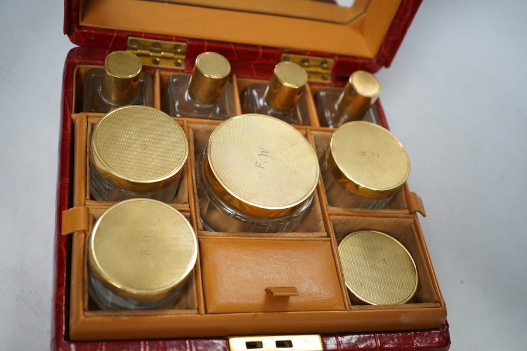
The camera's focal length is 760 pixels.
- In this image, is the clear glass bottle at 256,176 narrower than 0.2 metres? Reply YES or NO.
- YES
- Can you estimate how long the leather strap tab at 282,291 is?
- Around 0.018 metres
- What's the depth to the leather strap tab at 282,291?
- Around 0.424 metres
- To grasp the small rectangular glass bottle at 202,90, what opening width is needed?
- Around 0.050 metres
